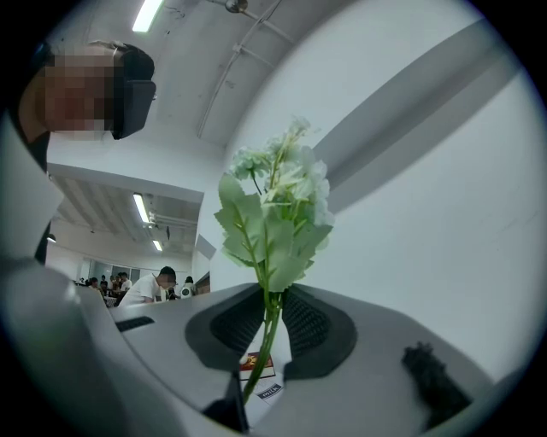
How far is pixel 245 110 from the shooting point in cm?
136.6

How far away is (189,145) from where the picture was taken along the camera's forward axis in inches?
56.53

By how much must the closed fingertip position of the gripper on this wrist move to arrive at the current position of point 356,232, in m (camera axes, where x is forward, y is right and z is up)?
(0.263, 0.269, 0.004)

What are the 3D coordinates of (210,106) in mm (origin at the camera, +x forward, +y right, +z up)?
(1257, -835, 1452)

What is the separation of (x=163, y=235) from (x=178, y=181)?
3523mm

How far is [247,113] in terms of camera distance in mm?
1255

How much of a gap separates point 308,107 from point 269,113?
0.445m

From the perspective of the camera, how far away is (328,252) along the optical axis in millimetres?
439

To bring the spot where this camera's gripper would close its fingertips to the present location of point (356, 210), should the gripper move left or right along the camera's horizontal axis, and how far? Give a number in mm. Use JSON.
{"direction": "right", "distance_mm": 277}

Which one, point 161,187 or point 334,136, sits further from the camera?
point 161,187

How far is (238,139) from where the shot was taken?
1.274 meters

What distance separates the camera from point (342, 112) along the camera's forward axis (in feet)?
0.917

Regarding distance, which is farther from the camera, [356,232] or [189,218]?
[189,218]

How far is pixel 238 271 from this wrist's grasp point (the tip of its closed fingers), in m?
1.027

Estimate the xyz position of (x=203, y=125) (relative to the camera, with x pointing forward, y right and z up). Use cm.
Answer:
(144.3, -99.9, 130.4)

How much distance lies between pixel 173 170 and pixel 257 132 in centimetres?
107.5

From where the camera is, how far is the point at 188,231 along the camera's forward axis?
3528 mm

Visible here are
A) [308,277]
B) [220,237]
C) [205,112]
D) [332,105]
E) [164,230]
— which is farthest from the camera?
[164,230]

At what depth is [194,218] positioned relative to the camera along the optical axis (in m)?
3.309

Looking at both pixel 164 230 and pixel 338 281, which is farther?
pixel 164 230

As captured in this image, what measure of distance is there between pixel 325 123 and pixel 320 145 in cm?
7.6

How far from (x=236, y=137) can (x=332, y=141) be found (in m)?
1.411

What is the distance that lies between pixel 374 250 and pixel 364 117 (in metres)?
0.391

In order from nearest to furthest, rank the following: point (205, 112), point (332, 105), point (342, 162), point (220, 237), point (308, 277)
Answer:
1. point (332, 105)
2. point (342, 162)
3. point (308, 277)
4. point (220, 237)
5. point (205, 112)

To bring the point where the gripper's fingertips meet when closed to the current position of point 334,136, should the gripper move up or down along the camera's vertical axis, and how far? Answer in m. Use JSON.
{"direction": "up", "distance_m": 0.295}

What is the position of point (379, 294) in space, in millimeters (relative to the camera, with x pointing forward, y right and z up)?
(272, 296, -221)

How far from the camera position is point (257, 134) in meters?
0.803
